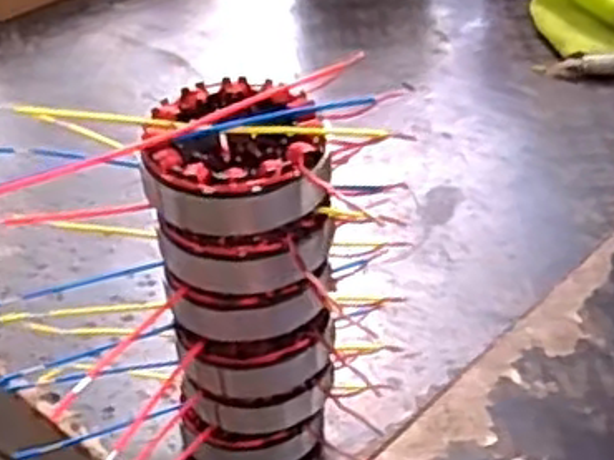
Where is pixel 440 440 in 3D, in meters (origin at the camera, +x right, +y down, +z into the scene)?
(0.081, 0.127, 0.582)

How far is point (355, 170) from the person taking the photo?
825 millimetres

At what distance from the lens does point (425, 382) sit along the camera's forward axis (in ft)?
2.037

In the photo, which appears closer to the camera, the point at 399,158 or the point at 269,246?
the point at 269,246

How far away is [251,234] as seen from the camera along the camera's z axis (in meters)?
0.442

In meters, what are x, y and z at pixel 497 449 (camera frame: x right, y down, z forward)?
(0.114, 0.131, 0.576)

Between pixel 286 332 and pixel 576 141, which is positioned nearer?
pixel 286 332

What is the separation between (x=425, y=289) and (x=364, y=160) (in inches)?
6.89

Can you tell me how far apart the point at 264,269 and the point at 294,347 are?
5.4cm

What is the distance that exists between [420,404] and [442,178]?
0.246 metres

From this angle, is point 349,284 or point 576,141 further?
point 576,141

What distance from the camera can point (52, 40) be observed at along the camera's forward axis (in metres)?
1.013

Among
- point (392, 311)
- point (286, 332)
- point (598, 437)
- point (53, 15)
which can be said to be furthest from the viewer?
point (53, 15)

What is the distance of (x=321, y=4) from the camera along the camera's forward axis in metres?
1.069

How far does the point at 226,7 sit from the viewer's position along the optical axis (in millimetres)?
1137

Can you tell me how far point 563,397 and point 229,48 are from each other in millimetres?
542

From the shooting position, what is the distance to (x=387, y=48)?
3.241 feet

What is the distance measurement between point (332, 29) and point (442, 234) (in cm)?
36.5

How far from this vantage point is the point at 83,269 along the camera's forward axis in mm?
726

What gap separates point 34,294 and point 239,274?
288 mm

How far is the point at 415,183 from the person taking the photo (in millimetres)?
797

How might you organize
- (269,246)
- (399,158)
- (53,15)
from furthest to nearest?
(53,15) → (399,158) → (269,246)

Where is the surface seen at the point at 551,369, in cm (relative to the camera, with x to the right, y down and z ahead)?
(15.9, 9.0, 62.2)
